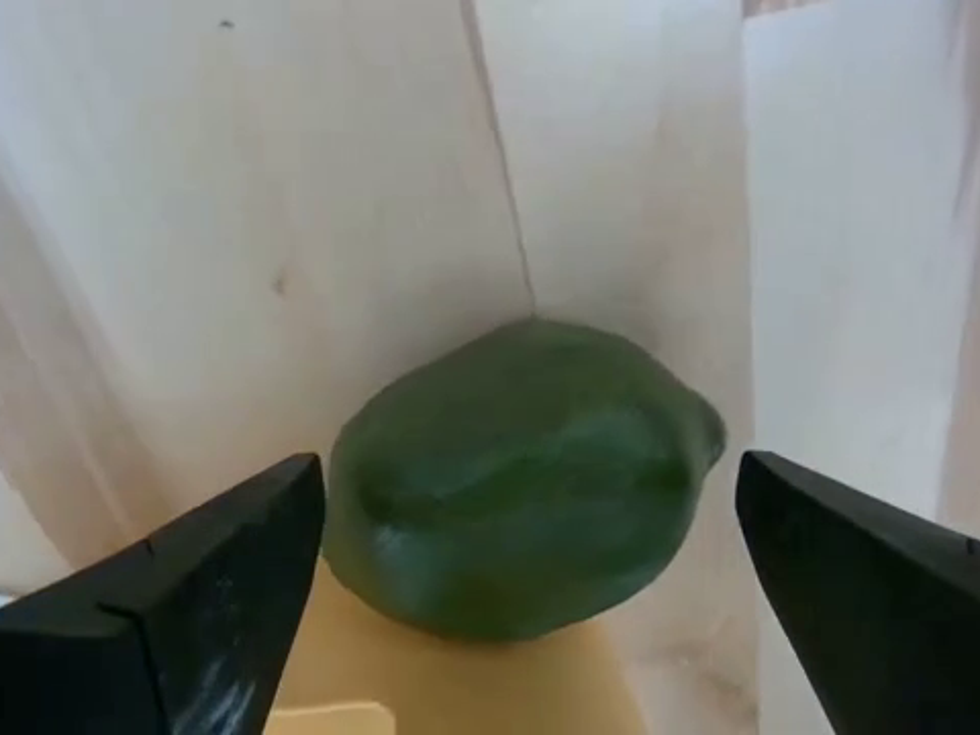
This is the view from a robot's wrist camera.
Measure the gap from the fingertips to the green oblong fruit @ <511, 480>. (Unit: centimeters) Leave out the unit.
0.4
